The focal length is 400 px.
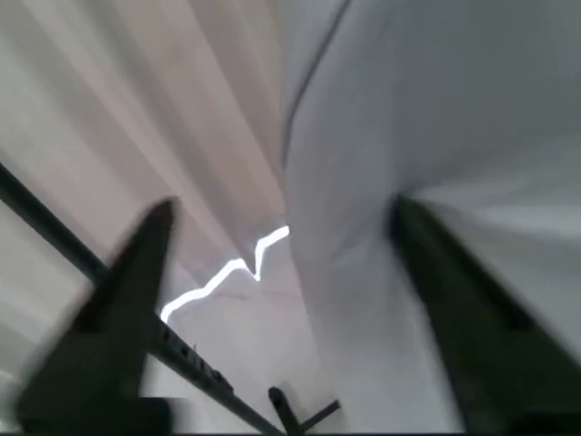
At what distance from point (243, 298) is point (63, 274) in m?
0.577

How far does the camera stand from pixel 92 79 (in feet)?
2.875

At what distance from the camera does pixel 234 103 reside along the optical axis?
1.073 m

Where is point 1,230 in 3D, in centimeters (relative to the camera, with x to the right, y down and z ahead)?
(-74.6, 3.3, 93.4)

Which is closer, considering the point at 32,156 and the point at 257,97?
the point at 32,156

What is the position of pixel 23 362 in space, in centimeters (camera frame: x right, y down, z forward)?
(-85.9, 46.7, 116.7)

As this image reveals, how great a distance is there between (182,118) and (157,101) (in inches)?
3.36

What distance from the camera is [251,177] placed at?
4.138ft

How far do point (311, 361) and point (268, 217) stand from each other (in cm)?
51.1

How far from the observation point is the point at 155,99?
96.6cm

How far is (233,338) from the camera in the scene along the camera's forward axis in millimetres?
1255

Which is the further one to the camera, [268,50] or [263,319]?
[263,319]

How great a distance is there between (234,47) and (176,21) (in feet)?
0.534

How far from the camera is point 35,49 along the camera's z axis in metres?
0.790

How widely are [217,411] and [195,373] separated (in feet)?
2.184

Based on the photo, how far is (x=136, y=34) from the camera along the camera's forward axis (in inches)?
34.18

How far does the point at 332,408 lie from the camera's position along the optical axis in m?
1.029

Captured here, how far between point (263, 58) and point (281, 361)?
2.833 ft

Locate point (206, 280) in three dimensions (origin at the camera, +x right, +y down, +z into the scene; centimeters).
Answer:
(-30.7, 22.6, 139.6)

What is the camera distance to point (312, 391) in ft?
3.528

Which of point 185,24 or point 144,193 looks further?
point 144,193
